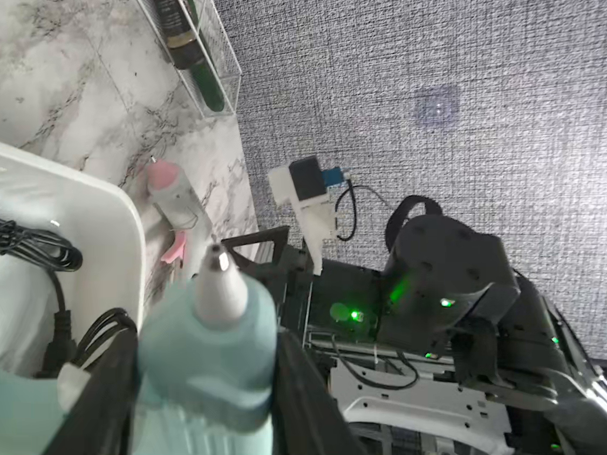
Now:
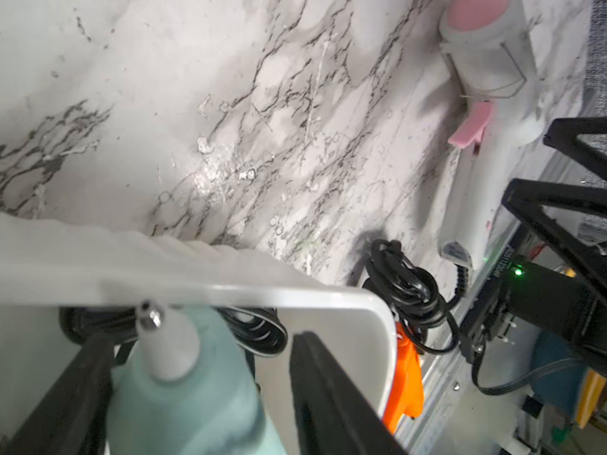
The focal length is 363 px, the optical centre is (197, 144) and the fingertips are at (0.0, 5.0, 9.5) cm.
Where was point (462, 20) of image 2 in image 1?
[158, 183]
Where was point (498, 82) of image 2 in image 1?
[184, 219]
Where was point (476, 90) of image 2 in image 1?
[176, 225]
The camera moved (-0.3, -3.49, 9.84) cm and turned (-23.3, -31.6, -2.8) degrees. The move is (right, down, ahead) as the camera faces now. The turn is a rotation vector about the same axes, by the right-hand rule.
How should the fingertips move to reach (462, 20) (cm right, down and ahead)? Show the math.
In image 1: (158, 183)
Lens distortion: small
With the camera's turn undone = (158, 183) rotated by (23.3, 31.6, 2.8) degrees = (378, 27)
Disparity in x = 378 - 462 = -84 px
Pixels from centre = 378 - 197 = 181 px
Depth = (focal length * move right - pixels from centre * move ahead) / disparity = (363 * (-0.3) - 181 * 9.84) / (-84) = (-108.9 - 1781.04) / (-84) = -1889.94 / (-84) = 22.5 cm
Right of the camera ≈ 16.4 cm
Down from the camera ≈ -7.2 cm
Offset = (right, down, depth) - fingertips = (16.4, -7.2, 22.5) - (0.0, 5.0, 9.5) = (16.4, -12.2, 13.0) cm
Between the fingers? no
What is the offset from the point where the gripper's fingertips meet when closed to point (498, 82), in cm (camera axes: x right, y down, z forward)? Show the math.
In image 1: (184, 219)
Lens distortion: small
With the camera's turn undone = (184, 219) rotated by (23.3, 31.6, 2.8) degrees = (406, 70)
Disparity in x = 406 - 498 = -92 px
Pixels from centre = 406 - 197 = 209 px
Depth = (focal length * move right - pixels from centre * move ahead) / disparity = (363 * (-0.3) - 209 * 9.84) / (-92) = (-108.9 - 2056.56) / (-92) = -2165.46 / (-92) = 23.5 cm
Right of the camera ≈ 19.5 cm
Down from the camera ≈ -3.8 cm
Offset = (right, down, depth) - fingertips = (19.5, -3.8, 23.5) - (0.0, 5.0, 9.5) = (19.5, -8.8, 14.0) cm
Between the fingers? no
